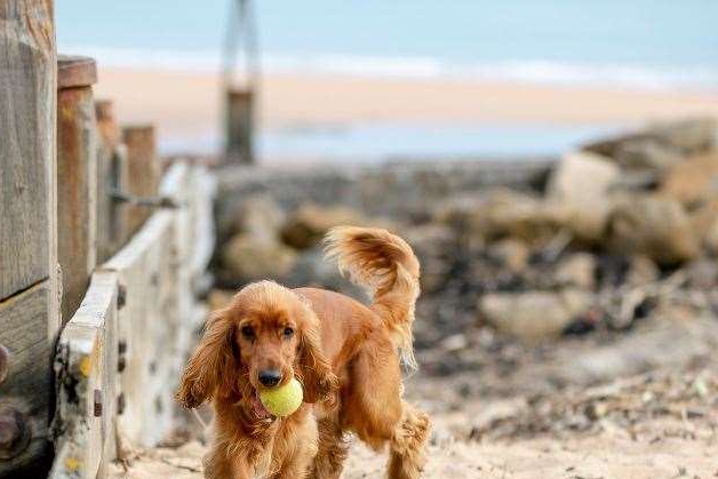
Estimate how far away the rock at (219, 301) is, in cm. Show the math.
Endpoints: (207, 298), (232, 298)
Real size: about 25.1 cm
Apparent size = 232 - 207 = 25 px
Focal length: about 1270 px
Depth = focal length * real size / apparent size = 1270 * 25.1 / 25 = 1275.1 cm
